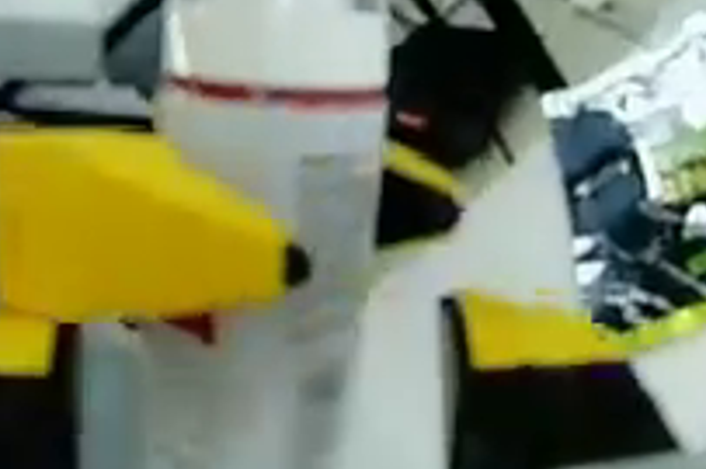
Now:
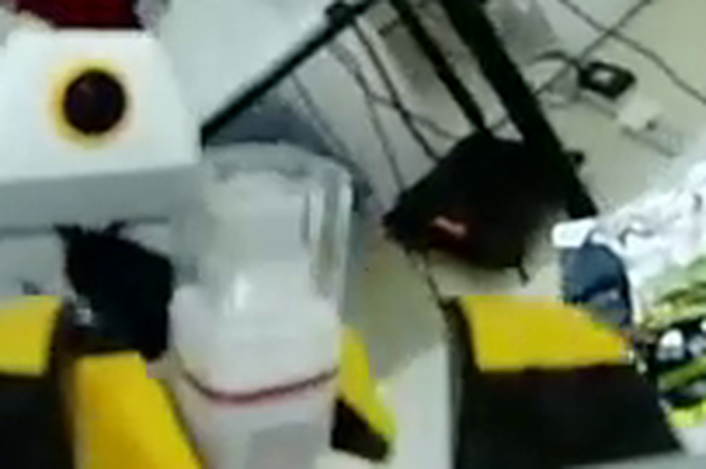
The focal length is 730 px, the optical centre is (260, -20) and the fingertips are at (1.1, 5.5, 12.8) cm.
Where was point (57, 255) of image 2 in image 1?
out of view
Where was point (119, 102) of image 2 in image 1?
out of view
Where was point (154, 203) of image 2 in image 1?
[60, 63]
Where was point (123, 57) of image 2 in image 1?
out of view
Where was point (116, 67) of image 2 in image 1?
out of view
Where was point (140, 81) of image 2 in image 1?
out of view
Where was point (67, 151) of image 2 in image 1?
out of view
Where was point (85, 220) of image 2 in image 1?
out of view
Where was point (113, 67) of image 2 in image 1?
out of view
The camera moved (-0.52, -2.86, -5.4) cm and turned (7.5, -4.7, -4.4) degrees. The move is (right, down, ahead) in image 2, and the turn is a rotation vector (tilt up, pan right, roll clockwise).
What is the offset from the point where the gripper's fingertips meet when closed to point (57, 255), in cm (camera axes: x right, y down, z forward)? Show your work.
Same point in image 1: out of view, so can't triangulate
Depth ≈ 19.1 cm
Right of the camera ≈ -5.8 cm
Down from the camera ≈ 7.8 cm
Offset = (right, down, depth) - fingertips = (-5.8, 7.8, 19.1) - (1.1, 5.5, 12.8) = (-6.9, 2.3, 6.3) cm
Between the fingers? no
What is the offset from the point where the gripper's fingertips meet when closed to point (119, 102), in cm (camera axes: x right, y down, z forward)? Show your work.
Same point in image 1: out of view, so can't triangulate
Depth ≈ 20.4 cm
Right of the camera = (x - centre x) * depth / focal length = (119 - 260) * 20.4 / 730 = -3.9 cm
Down from the camera = (y - centre y) * depth / focal length = (102 - (-20)) * 20.4 / 730 = 3.4 cm
Offset = (right, down, depth) - fingertips = (-3.9, 3.4, 20.4) - (1.1, 5.5, 12.8) = (-5.0, -2.1, 7.6) cm
Between the fingers? no
